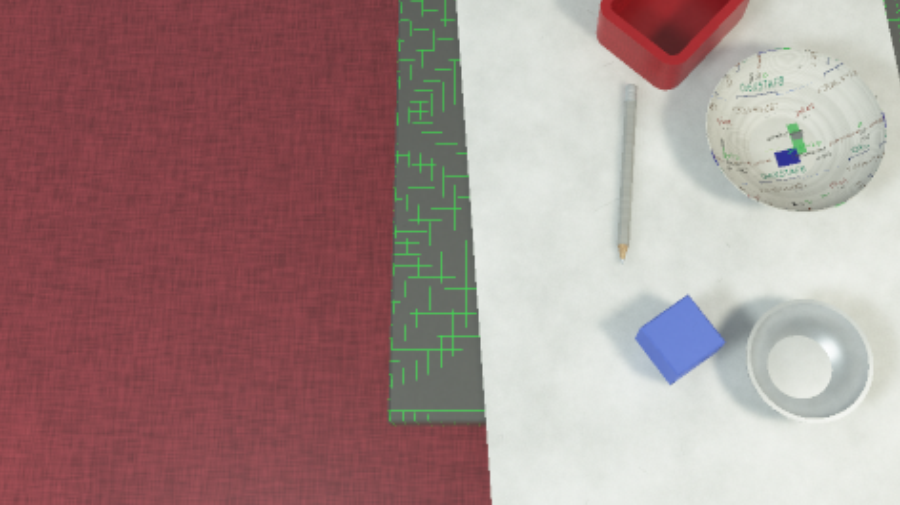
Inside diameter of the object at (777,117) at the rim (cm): 12.8 cm
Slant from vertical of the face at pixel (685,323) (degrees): 90°
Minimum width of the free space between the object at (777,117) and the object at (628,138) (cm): 6.0 cm
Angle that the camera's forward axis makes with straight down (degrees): 16°
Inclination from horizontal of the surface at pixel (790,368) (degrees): 0°
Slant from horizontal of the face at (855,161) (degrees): 46°
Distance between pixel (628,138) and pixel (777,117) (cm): 11.7 cm
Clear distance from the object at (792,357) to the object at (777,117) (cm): 6.1 cm
